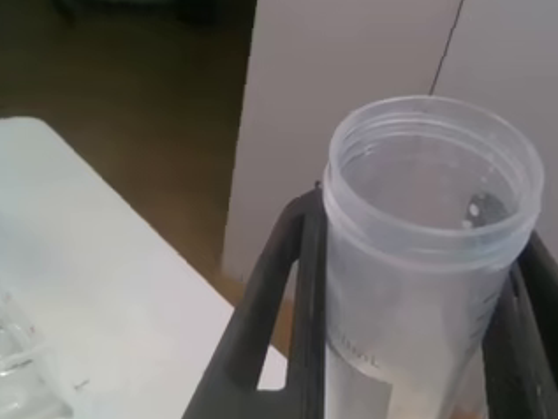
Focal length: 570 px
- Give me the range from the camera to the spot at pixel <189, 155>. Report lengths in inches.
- About 88.8 in.
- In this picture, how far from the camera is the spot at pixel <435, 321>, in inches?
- Somewhere near 3.8 in.
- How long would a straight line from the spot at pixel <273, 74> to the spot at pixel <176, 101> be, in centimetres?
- Just about 139.5 cm.
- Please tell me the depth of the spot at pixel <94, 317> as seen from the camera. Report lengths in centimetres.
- Roughly 51.6 cm.
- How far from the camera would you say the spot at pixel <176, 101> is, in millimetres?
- 2606 mm or so.
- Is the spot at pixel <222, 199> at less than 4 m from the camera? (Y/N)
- Y
